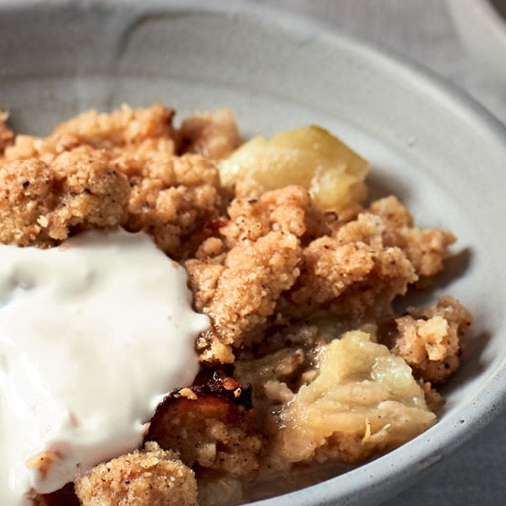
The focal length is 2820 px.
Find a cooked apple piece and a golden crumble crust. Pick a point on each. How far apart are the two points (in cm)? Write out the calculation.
Cooked apple piece: at (353, 404), depth ≈ 51.8 cm
Golden crumble crust: at (232, 257), depth ≈ 53.2 cm
Offset in the image plane ≈ 3.5 cm
Depth offset = 53.2 - 51.8 = 1.4 cm
Distance = √(offset in the image plane² + depth offset²) = √(3.5² + 1.4²) = 3.8 cm
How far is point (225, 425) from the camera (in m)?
0.513
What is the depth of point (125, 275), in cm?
53.0
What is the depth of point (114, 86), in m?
0.603
